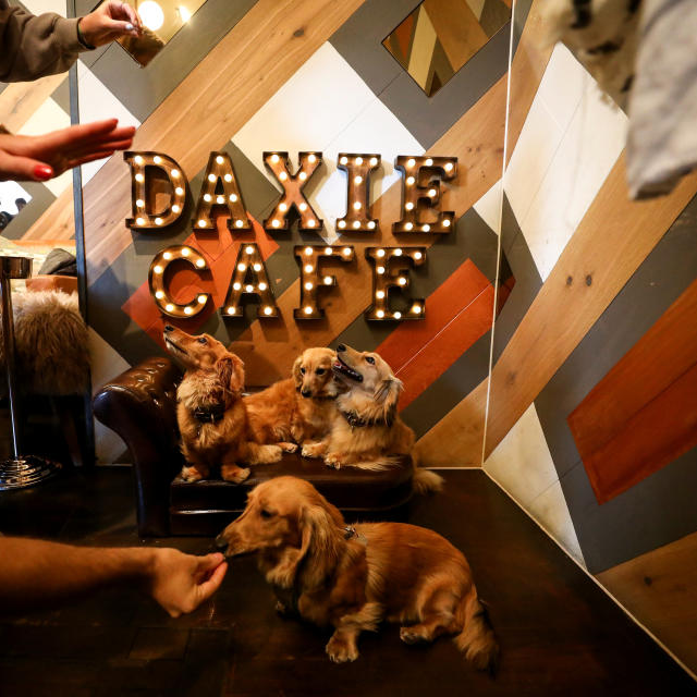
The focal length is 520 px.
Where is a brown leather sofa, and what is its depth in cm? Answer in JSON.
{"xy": [217, 497], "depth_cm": 140.0}
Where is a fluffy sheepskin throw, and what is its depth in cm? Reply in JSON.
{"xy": [34, 343], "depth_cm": 173.1}
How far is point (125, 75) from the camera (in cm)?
176.9
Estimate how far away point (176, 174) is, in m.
1.774
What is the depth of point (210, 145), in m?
1.811
